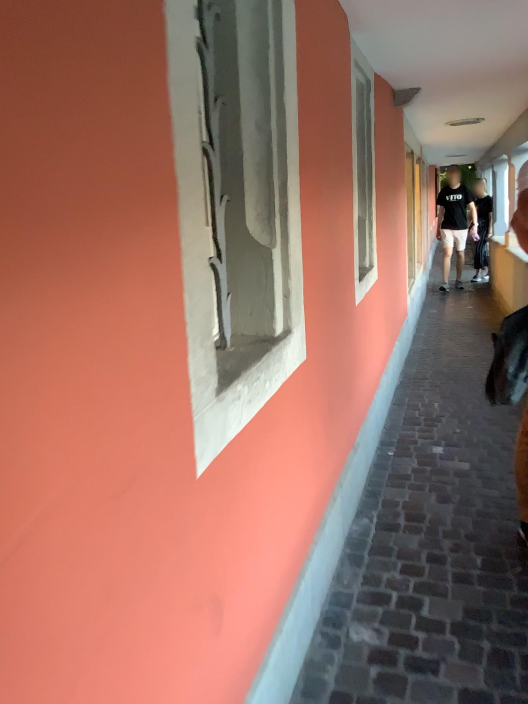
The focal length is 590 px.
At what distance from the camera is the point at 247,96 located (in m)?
1.56

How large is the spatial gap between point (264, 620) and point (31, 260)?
1195mm

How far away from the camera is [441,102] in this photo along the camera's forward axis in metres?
4.22

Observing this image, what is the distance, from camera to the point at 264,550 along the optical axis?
152 centimetres

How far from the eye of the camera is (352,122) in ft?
10.1

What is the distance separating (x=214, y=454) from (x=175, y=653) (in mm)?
363

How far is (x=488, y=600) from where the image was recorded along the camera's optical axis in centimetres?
200

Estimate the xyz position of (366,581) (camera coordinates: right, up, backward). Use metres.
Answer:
(0.37, -0.83, -2.15)

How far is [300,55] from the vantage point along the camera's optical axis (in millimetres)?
1699

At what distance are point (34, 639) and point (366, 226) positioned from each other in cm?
300

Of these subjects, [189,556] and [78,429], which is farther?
[189,556]

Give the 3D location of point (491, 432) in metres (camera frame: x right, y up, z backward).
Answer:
(1.32, -0.47, -3.44)

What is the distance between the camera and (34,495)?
66 cm

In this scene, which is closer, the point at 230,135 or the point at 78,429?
the point at 78,429

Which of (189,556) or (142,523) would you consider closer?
(142,523)

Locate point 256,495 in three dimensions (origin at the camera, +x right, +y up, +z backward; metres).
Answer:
(-0.02, -0.36, -1.47)

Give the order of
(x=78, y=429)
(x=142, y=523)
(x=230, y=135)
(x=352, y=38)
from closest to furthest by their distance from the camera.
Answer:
(x=78, y=429), (x=142, y=523), (x=230, y=135), (x=352, y=38)

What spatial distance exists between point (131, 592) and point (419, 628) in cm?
134

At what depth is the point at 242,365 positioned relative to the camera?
1437 mm

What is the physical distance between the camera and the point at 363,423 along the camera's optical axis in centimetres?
306

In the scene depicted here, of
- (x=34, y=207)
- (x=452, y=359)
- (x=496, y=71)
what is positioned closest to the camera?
(x=34, y=207)

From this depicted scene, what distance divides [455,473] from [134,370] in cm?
242

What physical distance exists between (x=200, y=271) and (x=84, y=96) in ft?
1.29
